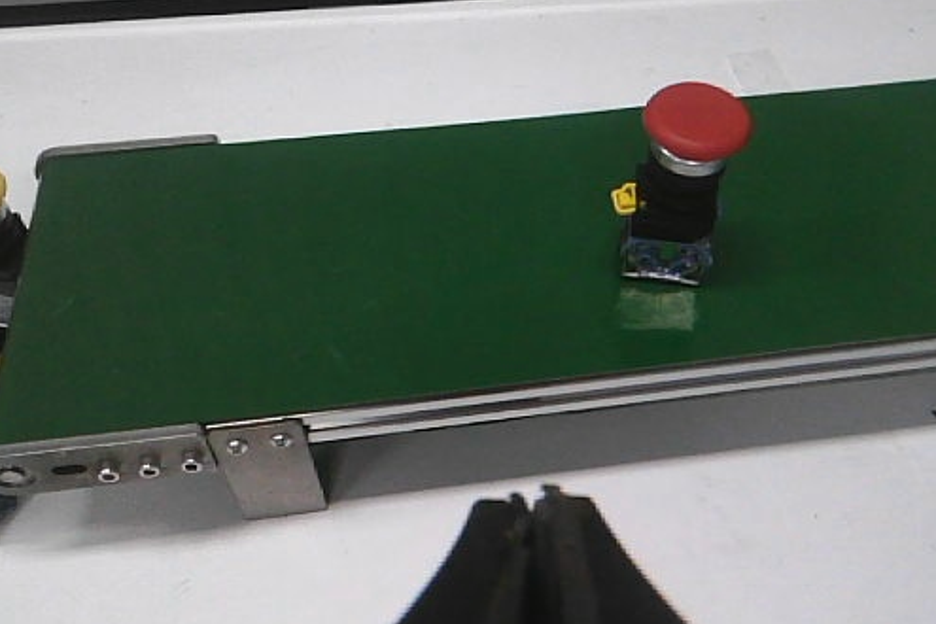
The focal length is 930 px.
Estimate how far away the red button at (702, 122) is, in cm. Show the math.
Real size ~ 3.8 cm
Endpoints: (648, 105), (748, 138)
Apparent size = sqrt((748 - 648)**2 + (138 - 105)**2) = 105 px
Distance from the camera = focal length * real size / apparent size = 930 * 3.8 / 105 = 33.7 cm
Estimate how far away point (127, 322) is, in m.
0.361
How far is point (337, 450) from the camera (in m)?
0.409
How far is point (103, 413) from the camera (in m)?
0.336
